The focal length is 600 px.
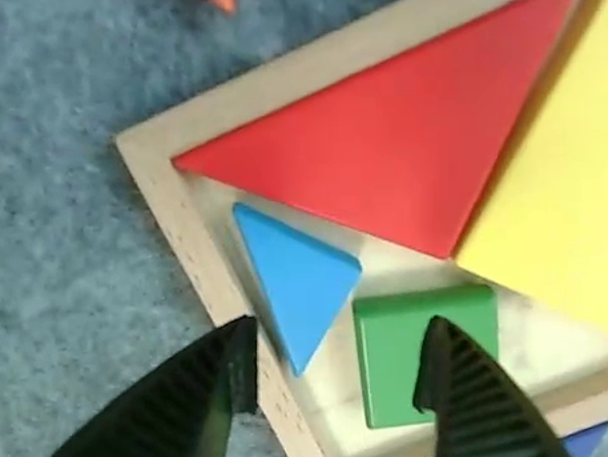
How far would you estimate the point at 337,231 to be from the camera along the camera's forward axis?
0.15 metres

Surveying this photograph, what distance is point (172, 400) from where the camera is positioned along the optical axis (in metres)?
0.10

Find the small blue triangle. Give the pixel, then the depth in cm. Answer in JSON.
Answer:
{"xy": [297, 277], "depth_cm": 14.2}

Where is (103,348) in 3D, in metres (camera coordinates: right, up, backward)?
(-0.052, -0.031, -0.157)

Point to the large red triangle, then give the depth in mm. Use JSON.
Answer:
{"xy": [393, 151], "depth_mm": 133}

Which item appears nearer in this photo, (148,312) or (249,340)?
(249,340)

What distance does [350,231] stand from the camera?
5.79 inches

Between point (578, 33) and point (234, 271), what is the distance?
0.09m

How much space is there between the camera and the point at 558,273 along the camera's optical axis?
0.472 ft

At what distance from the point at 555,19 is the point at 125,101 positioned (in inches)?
3.73

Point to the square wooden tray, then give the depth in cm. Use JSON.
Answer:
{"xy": [393, 39], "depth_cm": 12.6}

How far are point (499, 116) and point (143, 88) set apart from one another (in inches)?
3.13

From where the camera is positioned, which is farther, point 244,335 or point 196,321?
point 196,321

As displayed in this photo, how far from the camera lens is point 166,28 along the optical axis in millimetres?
132

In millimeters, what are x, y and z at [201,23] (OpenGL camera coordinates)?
(-23, 45, -132)

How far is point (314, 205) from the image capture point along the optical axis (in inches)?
5.35

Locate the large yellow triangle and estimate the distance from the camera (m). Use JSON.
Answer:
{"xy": [578, 196], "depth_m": 0.138}

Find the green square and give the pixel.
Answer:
[413, 349]

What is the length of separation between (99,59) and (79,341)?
72 millimetres

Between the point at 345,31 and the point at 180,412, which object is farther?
the point at 345,31

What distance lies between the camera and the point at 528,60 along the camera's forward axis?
128mm

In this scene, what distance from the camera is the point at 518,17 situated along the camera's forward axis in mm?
125
